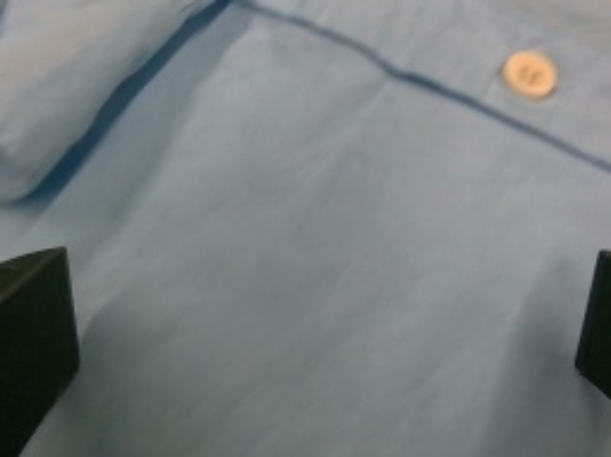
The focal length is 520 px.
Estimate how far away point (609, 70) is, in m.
0.220
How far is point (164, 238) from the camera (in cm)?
19.5
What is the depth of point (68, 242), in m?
0.194
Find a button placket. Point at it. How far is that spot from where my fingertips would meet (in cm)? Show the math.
Where the fingertips would meet: at (324, 264), depth ≈ 11.4 cm
Button placket: at (528, 72), depth ≈ 21.8 cm
Ahead = object depth - fingertip depth = 21.8 - 11.4 = 10.4 cm
Right of the fingertips ≈ 9.5 cm
Down from the fingertips ≈ -7.4 cm
Distance = √(ahead² + right² + down²) = √(10.4² + 9.5² + (-7.4)²) = 15.9 cm
